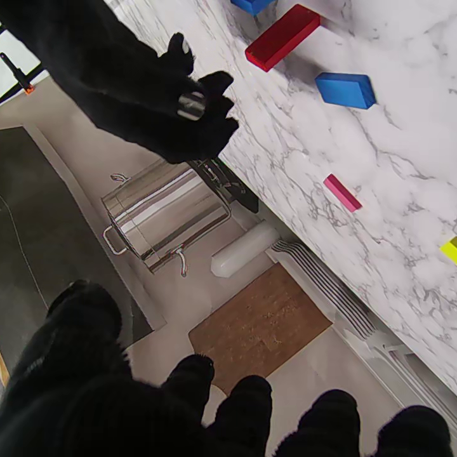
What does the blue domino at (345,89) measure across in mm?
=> 20 mm
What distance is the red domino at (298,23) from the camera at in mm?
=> 203 mm
